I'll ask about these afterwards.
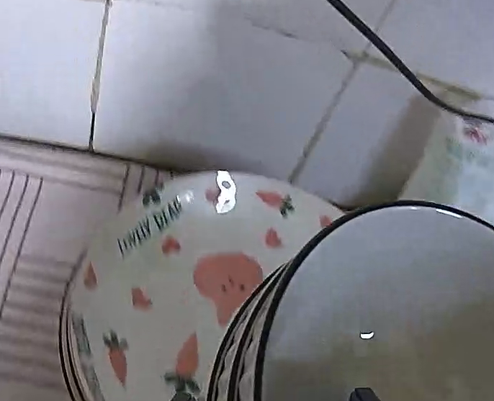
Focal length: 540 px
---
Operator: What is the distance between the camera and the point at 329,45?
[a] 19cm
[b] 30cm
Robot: [b]
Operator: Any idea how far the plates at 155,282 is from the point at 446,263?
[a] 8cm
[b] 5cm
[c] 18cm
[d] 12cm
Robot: [c]
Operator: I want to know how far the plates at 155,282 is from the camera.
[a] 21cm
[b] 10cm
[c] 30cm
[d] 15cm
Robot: [c]
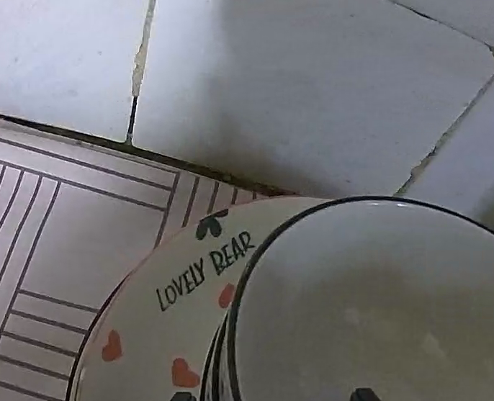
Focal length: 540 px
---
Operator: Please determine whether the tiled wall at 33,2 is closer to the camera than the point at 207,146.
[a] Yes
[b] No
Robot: [a]
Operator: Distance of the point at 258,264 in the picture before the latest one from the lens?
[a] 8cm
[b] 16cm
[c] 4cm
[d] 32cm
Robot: [d]
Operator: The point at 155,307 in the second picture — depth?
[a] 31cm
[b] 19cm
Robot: [b]
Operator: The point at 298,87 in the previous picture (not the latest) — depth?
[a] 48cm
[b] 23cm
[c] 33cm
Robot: [c]
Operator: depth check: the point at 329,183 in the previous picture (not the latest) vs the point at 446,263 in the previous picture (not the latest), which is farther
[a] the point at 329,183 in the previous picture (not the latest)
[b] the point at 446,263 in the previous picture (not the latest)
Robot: [a]
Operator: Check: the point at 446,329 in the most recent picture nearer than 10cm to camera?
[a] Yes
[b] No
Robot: [b]
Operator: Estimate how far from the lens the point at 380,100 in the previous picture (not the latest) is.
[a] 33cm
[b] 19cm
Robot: [a]
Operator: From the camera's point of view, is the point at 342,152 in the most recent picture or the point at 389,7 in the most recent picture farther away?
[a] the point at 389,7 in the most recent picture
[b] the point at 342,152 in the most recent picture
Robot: [b]
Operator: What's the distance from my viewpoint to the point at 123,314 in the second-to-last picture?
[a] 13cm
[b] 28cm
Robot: [b]
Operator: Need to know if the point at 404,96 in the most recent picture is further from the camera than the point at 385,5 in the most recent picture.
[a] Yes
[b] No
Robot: [a]
